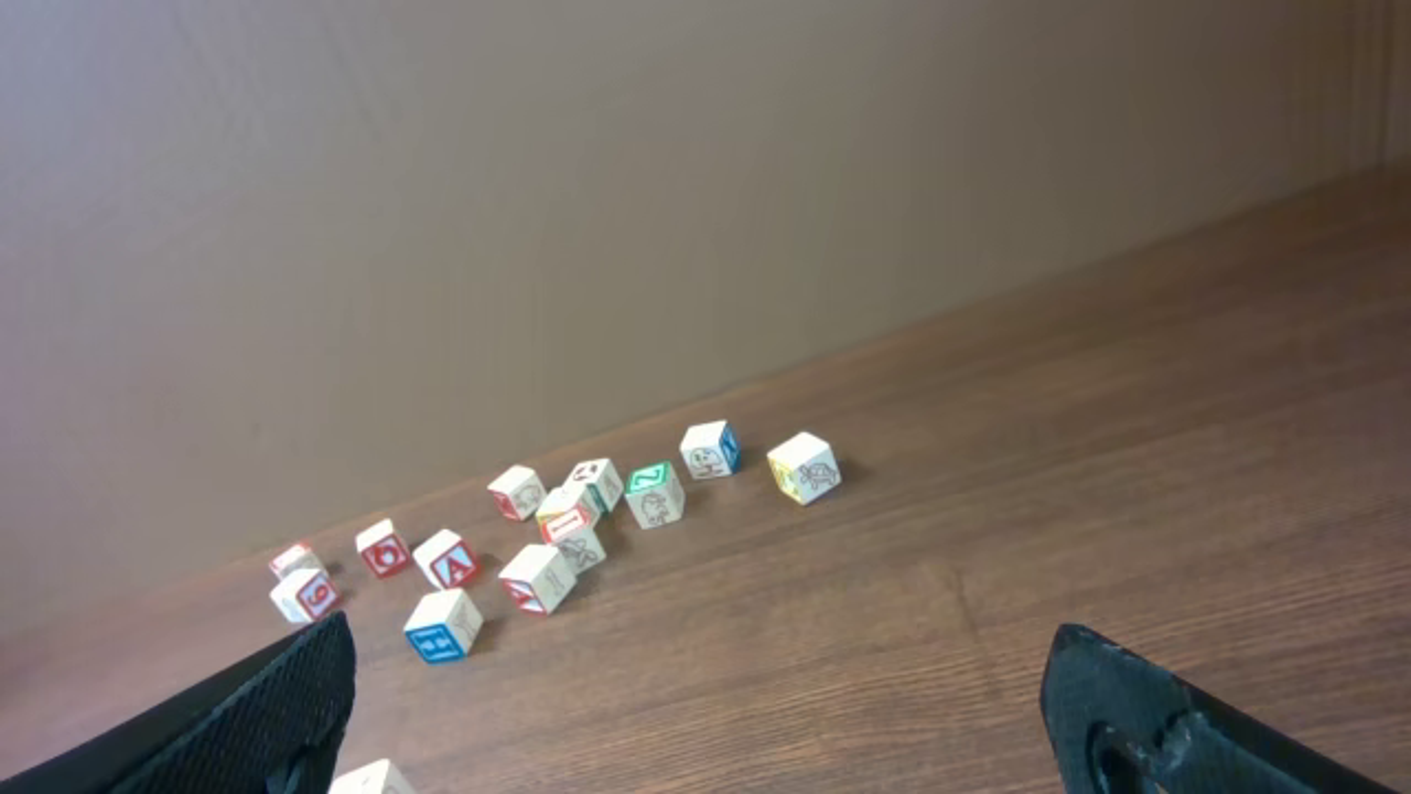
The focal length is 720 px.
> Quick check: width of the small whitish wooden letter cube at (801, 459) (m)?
Approx. 0.038m.
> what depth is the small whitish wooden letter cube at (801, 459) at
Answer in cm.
Approx. 44.4cm.
